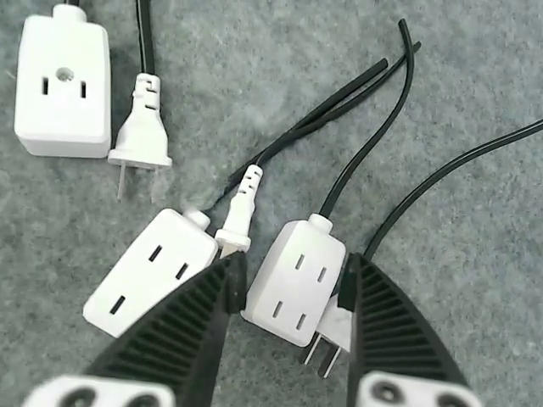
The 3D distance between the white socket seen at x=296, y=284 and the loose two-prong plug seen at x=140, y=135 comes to 9 centimetres.
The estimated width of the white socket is 3 centimetres.
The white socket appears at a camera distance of 16 centimetres.
